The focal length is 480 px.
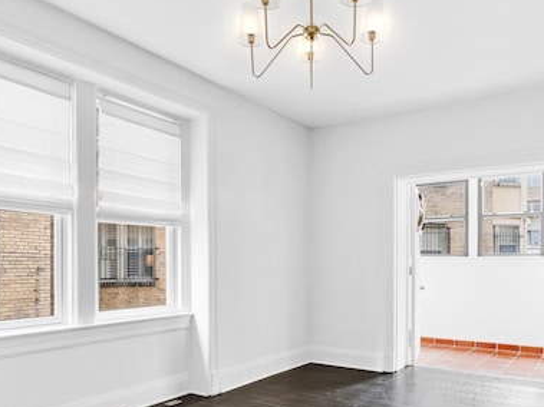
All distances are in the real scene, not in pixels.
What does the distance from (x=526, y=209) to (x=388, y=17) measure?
402cm

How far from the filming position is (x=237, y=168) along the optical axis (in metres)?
4.64

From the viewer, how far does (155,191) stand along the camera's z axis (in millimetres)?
4160

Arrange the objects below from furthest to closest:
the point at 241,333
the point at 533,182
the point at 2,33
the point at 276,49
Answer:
the point at 533,182 → the point at 241,333 → the point at 276,49 → the point at 2,33

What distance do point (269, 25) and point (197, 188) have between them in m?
1.63

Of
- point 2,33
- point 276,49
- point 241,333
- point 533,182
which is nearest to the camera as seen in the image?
point 2,33

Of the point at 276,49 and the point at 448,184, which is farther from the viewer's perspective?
the point at 448,184

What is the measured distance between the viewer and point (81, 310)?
11.5 ft

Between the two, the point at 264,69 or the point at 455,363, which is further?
the point at 455,363

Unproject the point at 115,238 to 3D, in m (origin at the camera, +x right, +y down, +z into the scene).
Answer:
(-1.20, 0.28, 3.86)

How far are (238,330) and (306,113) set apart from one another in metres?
2.33

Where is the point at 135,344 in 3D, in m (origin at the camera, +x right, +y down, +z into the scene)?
(-1.05, 1.10, 3.79)

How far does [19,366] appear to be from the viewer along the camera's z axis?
3.07 meters

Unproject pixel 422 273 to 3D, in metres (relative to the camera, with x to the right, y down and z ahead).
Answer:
(2.10, 0.97, 6.52)

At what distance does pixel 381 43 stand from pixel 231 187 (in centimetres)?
185

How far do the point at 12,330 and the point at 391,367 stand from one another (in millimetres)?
3454

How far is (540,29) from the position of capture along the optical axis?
3199 millimetres

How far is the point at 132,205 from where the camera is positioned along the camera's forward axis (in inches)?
155

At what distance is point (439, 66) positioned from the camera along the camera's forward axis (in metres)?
3.82

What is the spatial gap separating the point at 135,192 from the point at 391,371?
10.1 feet

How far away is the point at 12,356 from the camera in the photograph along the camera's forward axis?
303 centimetres

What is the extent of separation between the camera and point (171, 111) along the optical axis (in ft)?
13.9
